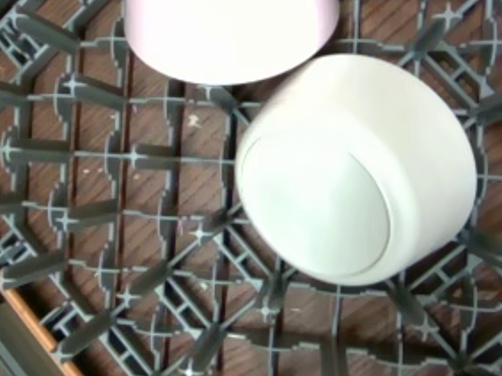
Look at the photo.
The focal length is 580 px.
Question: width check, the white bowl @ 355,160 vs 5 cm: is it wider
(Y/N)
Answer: Y

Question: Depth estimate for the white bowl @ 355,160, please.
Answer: Estimated at 24.8 cm.

